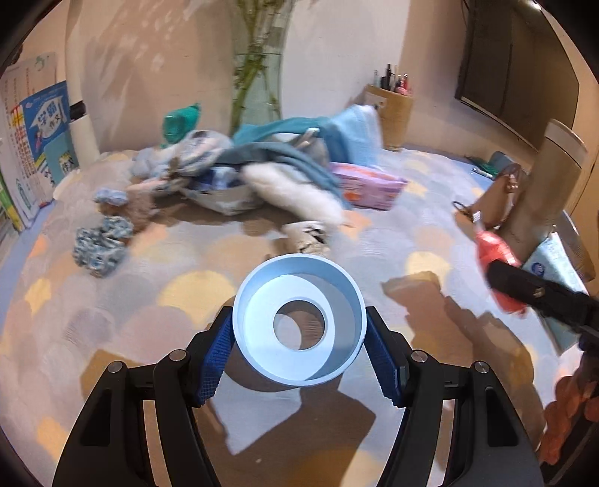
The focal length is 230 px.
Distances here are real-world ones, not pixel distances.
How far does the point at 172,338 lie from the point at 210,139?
17.6 centimetres

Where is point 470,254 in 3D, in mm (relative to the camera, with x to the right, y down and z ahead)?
(192, 4, 203)

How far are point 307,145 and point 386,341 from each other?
0.193 m

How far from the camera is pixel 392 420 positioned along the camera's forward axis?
9.9 cm

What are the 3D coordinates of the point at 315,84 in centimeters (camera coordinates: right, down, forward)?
(3.5, -30.9, 34.9)

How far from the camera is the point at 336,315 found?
0.112 metres

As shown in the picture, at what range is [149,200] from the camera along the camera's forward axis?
0.578ft

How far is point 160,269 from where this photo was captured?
159 millimetres

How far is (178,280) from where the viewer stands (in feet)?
0.509

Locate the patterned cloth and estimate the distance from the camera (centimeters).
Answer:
(430,180), 31.4 centimeters

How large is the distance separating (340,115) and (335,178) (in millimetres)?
69

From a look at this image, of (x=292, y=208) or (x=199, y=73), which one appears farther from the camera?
(x=199, y=73)

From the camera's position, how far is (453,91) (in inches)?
14.45

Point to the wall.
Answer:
(180,56)

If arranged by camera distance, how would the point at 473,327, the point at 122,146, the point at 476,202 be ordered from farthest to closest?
the point at 122,146, the point at 476,202, the point at 473,327

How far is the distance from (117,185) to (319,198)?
0.273m

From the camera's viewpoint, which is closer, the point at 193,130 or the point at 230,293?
the point at 230,293

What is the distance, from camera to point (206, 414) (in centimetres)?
9.6

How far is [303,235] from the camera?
0.171 metres
